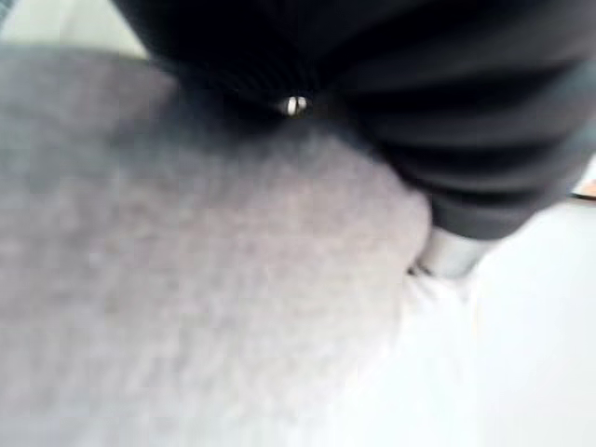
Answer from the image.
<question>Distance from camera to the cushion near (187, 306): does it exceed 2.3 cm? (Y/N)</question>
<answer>Y</answer>
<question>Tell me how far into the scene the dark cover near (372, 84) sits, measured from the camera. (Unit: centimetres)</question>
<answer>5.2 cm</answer>
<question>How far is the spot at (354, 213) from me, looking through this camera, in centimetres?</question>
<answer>7.3 cm</answer>
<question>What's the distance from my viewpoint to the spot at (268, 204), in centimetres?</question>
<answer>6.1 cm</answer>
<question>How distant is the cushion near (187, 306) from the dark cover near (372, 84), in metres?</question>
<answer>0.052 m</answer>
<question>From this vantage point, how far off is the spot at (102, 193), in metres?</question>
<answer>0.048 m</answer>
